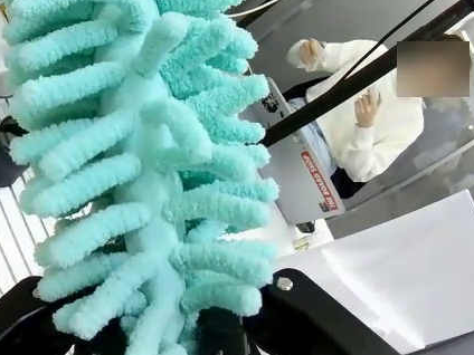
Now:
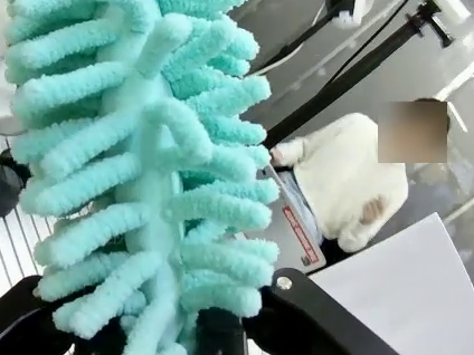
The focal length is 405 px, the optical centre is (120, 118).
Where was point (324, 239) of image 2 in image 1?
[338, 168]
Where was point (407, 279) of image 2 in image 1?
[431, 248]
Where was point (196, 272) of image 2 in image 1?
moved
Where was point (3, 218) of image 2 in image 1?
[10, 187]
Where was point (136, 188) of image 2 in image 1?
moved
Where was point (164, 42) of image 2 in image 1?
moved
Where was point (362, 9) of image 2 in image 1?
out of view
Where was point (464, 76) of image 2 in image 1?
out of view
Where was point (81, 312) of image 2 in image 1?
on the gripper
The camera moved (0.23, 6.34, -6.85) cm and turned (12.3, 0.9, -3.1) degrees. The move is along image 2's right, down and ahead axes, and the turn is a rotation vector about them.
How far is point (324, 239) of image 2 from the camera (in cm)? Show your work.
In image 1: (338, 168)
Lens distortion: too large to triangulate
Depth by eye: about 138.9 cm
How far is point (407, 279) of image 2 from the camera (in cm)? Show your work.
In image 1: (431, 248)
Lens distortion: too large to triangulate
Depth by eye: about 47.5 cm
